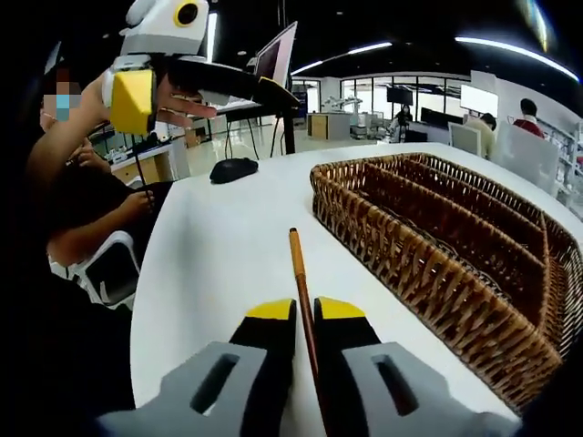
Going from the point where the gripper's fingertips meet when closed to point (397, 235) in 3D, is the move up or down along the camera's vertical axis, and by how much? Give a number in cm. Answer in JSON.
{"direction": "up", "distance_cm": 4.2}

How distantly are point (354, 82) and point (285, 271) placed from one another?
625.5 centimetres

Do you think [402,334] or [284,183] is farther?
[284,183]

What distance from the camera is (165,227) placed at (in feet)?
0.695

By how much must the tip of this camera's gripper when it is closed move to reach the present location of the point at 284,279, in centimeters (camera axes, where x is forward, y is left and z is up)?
(1.6, 2.4, 0.5)

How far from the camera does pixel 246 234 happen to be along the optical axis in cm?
19.5

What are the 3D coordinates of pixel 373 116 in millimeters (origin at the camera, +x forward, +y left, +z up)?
(4415, -1918, 2627)

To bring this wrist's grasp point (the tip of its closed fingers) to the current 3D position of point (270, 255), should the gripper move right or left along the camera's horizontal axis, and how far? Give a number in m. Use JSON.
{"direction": "left", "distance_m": 0.039}

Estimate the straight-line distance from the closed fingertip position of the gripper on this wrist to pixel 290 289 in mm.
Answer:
21

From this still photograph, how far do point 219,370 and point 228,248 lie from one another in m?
0.138

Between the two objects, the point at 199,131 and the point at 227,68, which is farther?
the point at 199,131

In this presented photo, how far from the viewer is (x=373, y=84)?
4348mm

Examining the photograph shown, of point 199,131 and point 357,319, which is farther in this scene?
point 199,131

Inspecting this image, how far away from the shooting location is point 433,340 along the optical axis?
0.269ft

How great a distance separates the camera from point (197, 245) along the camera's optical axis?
0.180 meters

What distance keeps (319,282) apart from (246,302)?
0.056 meters

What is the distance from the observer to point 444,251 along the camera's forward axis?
13.9cm

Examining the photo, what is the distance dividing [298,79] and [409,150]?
5948 mm

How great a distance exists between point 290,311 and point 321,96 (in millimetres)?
6269

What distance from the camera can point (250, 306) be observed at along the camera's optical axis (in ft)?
0.398

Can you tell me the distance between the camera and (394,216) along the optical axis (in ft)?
0.645

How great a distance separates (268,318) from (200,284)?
8.4cm

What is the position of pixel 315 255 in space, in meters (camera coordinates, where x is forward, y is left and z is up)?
(0.164, -0.012, -0.036)

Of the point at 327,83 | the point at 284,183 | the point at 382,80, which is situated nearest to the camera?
the point at 284,183

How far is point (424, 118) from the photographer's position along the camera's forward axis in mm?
3082

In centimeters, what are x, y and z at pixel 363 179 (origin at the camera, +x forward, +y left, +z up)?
(24.1, -8.2, 4.5)

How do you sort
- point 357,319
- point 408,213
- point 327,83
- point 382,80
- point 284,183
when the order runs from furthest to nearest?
point 327,83 > point 382,80 > point 284,183 > point 408,213 > point 357,319
